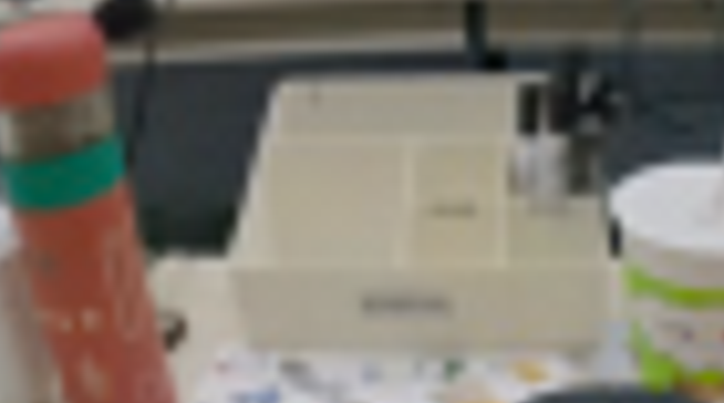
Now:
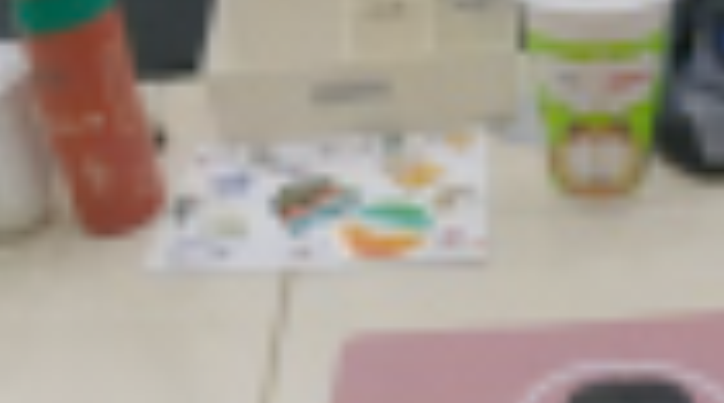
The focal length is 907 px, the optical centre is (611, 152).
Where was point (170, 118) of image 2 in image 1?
[191, 307]
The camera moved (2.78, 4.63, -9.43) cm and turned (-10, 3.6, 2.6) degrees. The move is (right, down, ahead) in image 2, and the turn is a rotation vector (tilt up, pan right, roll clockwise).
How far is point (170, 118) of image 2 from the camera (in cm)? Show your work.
Same point in image 1: (191, 307)
Lens distortion: too large to triangulate
Estimated depth ≈ 64.4 cm
